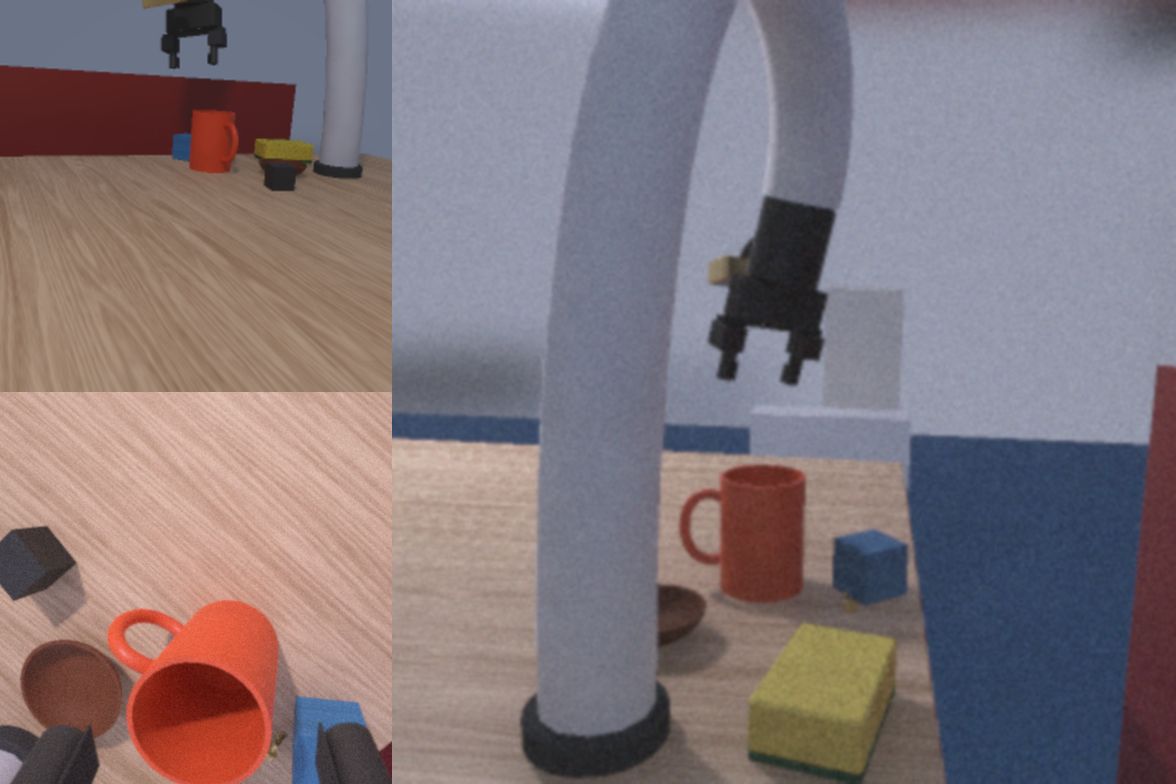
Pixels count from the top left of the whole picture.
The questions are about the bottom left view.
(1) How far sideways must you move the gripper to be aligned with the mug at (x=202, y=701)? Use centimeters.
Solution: left by 1.7 centimeters
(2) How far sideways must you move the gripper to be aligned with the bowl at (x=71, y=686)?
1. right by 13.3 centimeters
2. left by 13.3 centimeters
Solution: 2
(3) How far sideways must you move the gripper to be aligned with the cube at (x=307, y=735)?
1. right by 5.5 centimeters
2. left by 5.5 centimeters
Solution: 1
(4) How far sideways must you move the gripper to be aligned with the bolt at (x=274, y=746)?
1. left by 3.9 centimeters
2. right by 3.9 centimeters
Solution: 2
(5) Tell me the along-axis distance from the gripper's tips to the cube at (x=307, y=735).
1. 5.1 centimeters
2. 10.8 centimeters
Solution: 2
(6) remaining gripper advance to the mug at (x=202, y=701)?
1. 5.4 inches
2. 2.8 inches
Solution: 1
